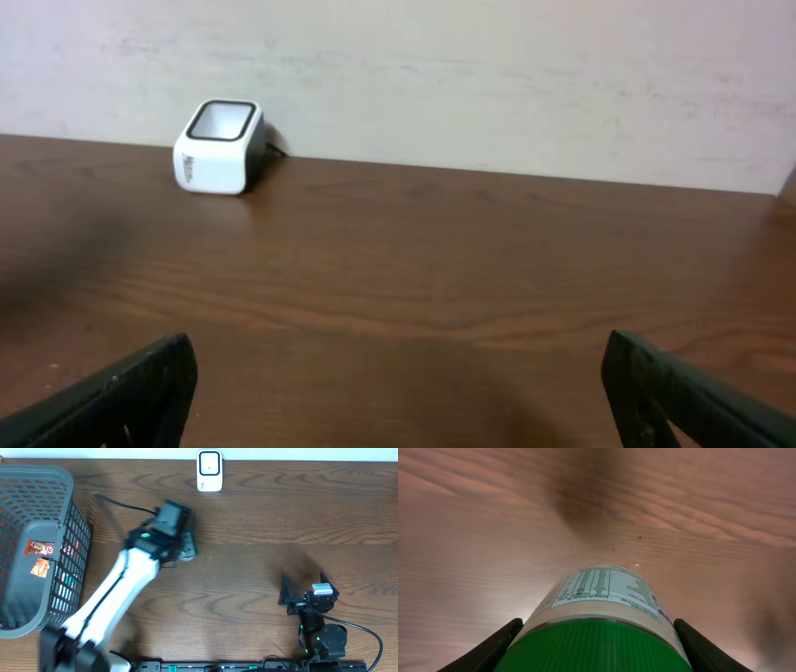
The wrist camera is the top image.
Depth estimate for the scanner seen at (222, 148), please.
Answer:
About 18.5 in
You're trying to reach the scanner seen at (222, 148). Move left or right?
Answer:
Left
